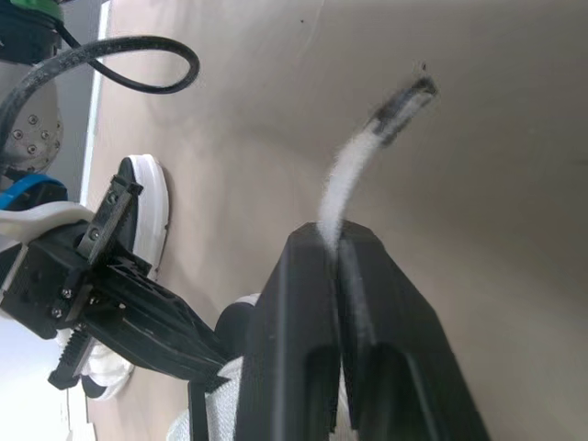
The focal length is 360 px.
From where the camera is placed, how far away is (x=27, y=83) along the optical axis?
0.493ft

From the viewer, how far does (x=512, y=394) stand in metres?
0.089

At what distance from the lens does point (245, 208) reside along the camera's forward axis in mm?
196

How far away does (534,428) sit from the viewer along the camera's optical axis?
85 millimetres

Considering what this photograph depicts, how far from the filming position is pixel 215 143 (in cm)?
23.0

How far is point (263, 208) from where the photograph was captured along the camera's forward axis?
18.2 centimetres

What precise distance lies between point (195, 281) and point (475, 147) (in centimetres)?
19.9

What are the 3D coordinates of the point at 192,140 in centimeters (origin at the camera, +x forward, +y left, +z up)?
(26.1, 7.4, 5.7)

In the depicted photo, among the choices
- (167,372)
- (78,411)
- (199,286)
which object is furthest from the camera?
(78,411)

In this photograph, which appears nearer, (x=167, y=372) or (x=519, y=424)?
(x=519, y=424)

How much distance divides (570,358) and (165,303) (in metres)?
0.163

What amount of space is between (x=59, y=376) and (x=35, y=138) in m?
0.137

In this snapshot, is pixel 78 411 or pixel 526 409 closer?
pixel 526 409

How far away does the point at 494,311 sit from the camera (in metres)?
0.092

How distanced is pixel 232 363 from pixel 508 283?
115 mm

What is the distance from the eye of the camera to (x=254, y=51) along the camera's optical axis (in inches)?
7.74

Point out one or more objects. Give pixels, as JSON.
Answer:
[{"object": "strap", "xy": [348, 169]}]

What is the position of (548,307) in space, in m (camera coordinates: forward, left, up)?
(0.084, -0.059, -0.021)
